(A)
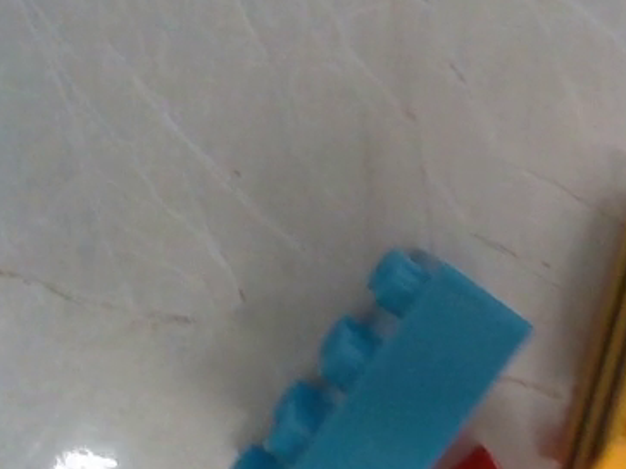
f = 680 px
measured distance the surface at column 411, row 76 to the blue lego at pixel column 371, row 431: 7.0cm.
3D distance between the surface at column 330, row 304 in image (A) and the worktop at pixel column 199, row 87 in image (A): 5.0cm.
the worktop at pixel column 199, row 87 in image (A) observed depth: 13.8cm.
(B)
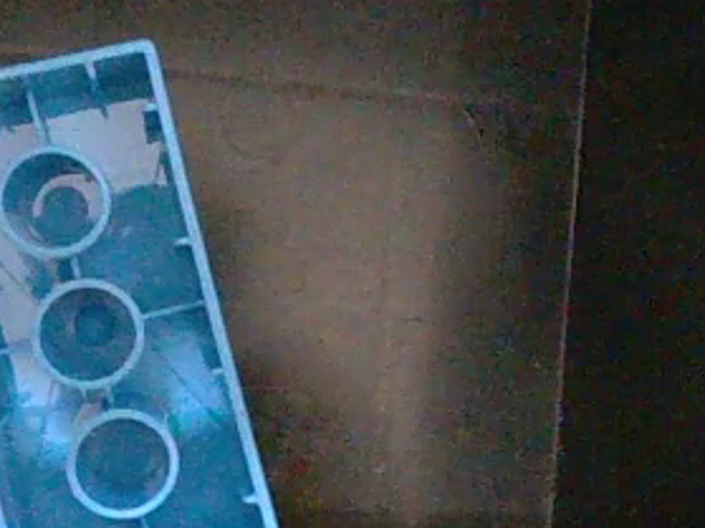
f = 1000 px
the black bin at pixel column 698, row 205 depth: 12.1cm.
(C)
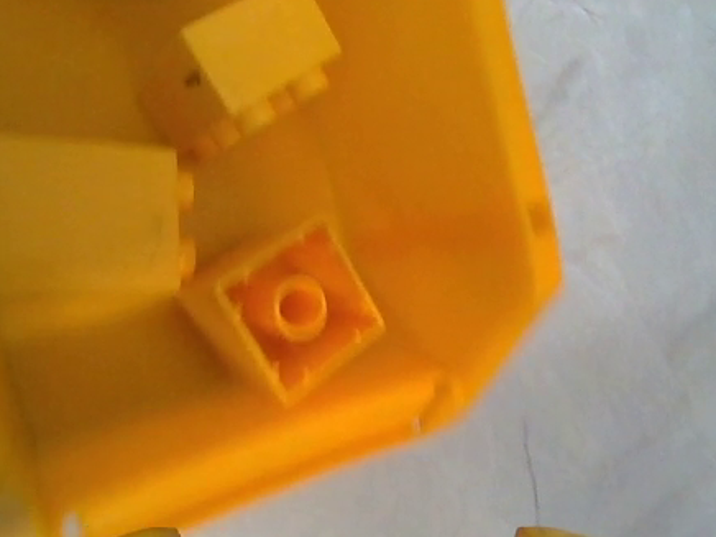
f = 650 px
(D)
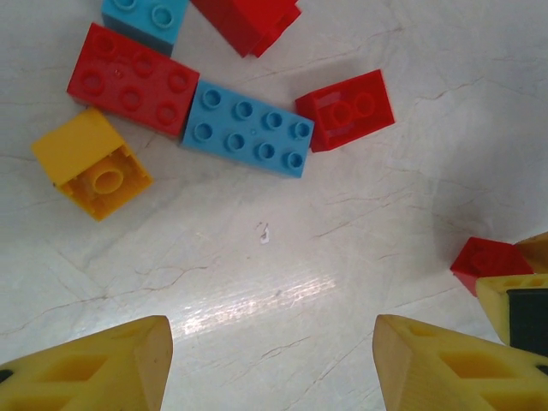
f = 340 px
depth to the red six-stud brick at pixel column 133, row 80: 14.5cm.
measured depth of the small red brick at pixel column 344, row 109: 18.3cm.
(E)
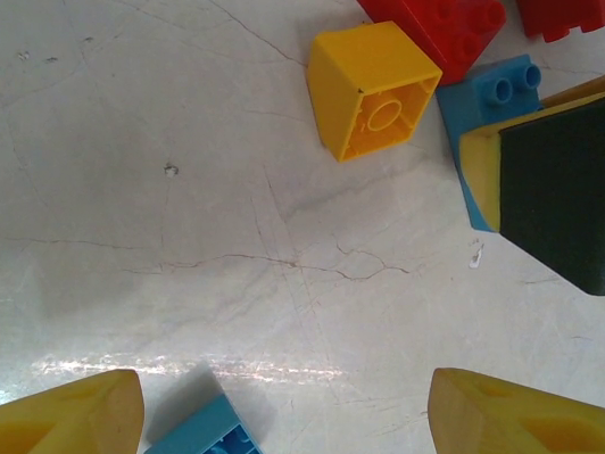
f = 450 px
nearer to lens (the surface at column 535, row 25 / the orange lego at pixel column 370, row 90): The orange lego at pixel column 370, row 90.
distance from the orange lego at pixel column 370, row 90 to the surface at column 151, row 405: 12.3cm.
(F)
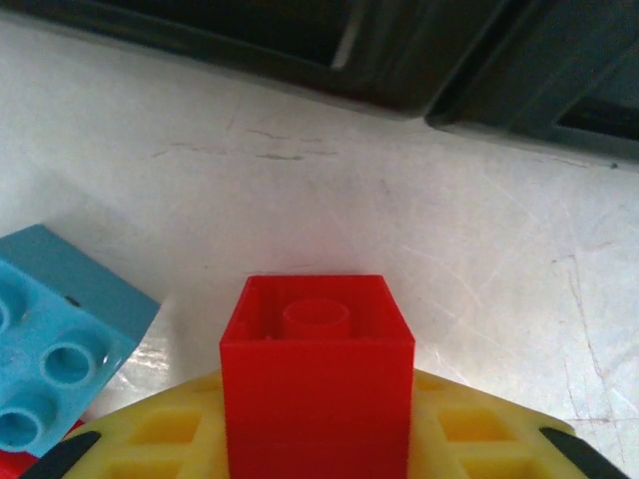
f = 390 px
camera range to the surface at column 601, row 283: 10.7cm.
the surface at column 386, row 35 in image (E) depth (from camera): 14.7cm.
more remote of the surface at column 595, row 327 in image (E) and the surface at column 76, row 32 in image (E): The surface at column 595, row 327 in image (E).
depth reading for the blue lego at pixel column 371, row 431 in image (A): 11.1cm.
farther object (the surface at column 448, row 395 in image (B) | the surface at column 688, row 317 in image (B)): The surface at column 448, row 395 in image (B).
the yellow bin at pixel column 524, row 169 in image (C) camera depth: 13.7cm.
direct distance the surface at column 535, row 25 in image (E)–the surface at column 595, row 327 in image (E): 16.0cm.
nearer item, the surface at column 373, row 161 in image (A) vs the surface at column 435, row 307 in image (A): The surface at column 435, row 307 in image (A).
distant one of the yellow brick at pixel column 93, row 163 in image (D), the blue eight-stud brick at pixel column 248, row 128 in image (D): The blue eight-stud brick.
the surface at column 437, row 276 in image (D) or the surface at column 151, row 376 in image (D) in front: The surface at column 151, row 376 in image (D).
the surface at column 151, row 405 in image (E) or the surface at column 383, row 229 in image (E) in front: The surface at column 151, row 405 in image (E).
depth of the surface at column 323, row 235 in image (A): 13.9cm.
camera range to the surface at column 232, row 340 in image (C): 15.0cm.
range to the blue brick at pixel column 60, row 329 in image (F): 7.0cm.
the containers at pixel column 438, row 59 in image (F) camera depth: 4.9cm.
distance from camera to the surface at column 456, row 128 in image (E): 17.8cm.
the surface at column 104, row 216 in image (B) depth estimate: 11.5cm.
